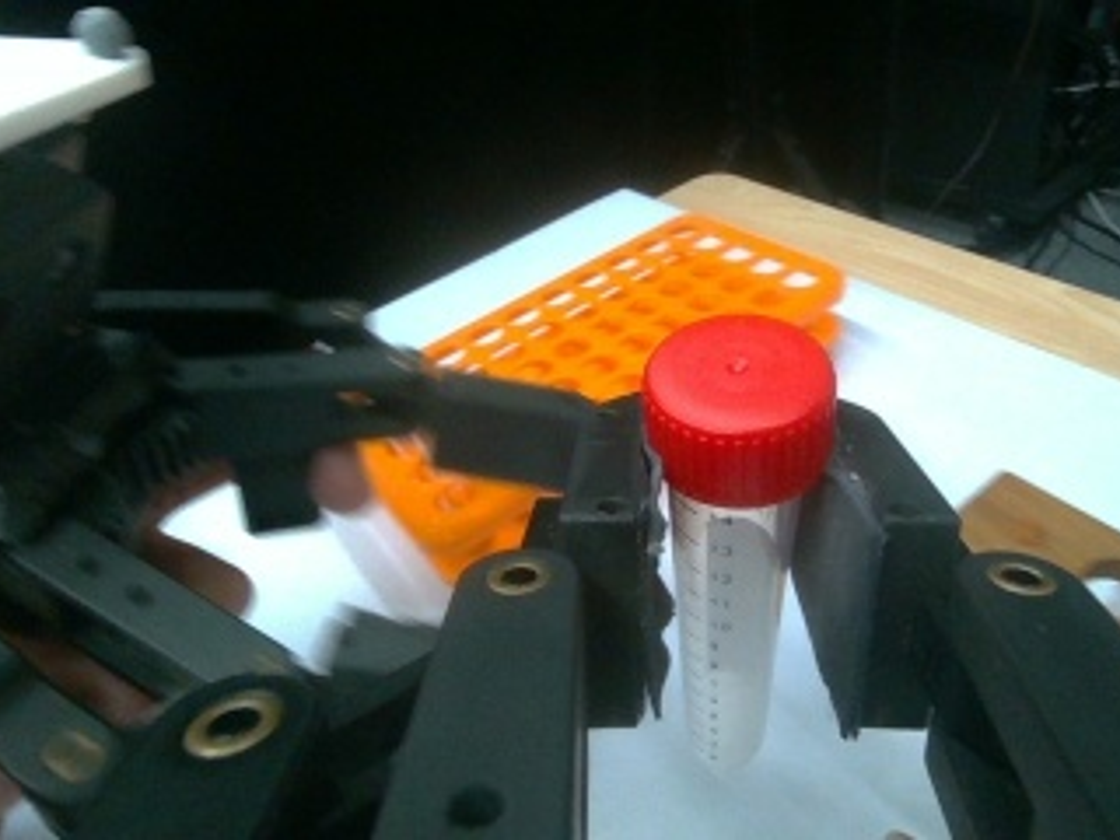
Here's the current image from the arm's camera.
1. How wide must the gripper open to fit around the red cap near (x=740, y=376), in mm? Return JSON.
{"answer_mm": 19}
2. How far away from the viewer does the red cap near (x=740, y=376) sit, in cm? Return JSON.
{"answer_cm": 7.7}
